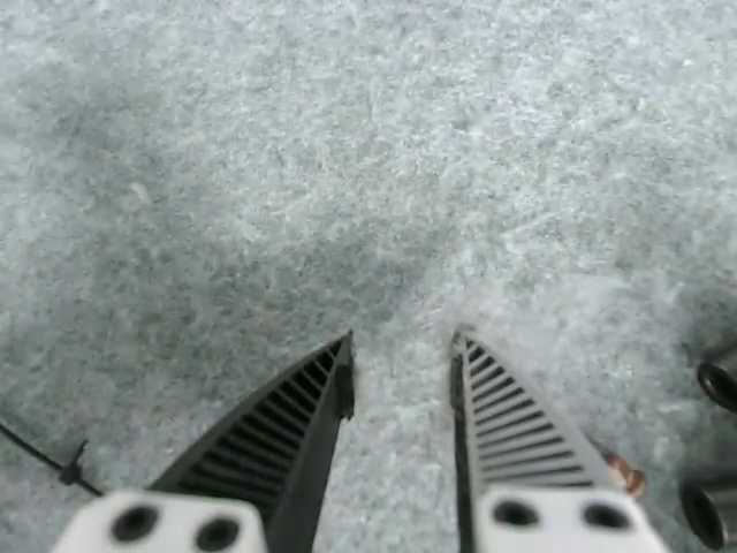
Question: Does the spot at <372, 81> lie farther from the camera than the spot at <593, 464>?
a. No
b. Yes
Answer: b. Yes

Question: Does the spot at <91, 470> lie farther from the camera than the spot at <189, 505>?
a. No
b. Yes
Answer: b. Yes

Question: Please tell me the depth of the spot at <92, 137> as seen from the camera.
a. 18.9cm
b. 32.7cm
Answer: a. 18.9cm

